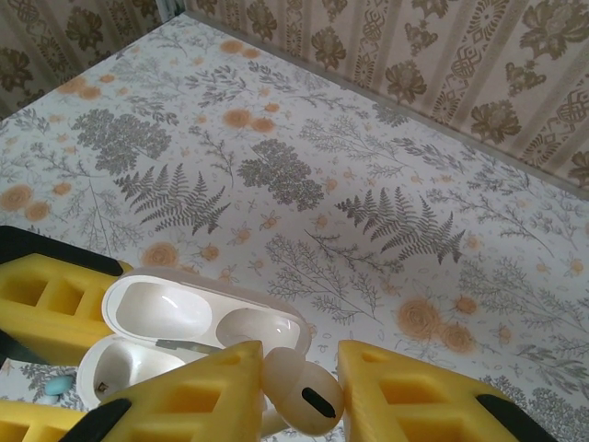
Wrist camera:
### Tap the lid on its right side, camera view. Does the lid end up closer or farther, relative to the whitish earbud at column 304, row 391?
Farther.

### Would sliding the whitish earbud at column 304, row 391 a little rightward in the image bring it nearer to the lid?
No.

